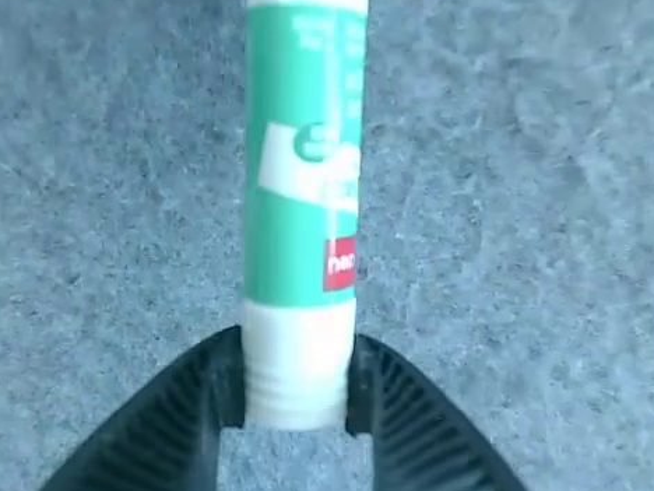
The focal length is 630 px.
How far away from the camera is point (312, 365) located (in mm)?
117

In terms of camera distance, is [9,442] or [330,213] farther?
[9,442]

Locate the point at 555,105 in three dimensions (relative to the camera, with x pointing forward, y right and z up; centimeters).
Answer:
(23.1, 8.4, 5.1)

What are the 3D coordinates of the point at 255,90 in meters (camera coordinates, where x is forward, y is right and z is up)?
(0.110, -0.013, 0.027)

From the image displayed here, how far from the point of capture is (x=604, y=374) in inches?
9.36

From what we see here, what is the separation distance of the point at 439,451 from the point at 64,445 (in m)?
0.18

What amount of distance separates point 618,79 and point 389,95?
85mm

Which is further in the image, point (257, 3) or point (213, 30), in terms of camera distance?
point (213, 30)

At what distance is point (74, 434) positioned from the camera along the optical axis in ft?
0.77

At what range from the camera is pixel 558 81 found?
0.23 m

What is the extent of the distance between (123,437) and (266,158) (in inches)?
1.99

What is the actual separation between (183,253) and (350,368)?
125mm

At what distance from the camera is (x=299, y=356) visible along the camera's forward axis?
0.12 metres

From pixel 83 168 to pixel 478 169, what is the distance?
14.4 cm

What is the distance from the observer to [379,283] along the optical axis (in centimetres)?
23.4

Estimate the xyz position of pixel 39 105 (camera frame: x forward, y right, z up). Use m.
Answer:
(0.226, -0.103, 0.050)

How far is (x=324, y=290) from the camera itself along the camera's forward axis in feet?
0.38

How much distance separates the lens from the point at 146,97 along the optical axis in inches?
8.93

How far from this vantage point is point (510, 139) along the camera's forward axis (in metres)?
0.23

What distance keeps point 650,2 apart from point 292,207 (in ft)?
0.62
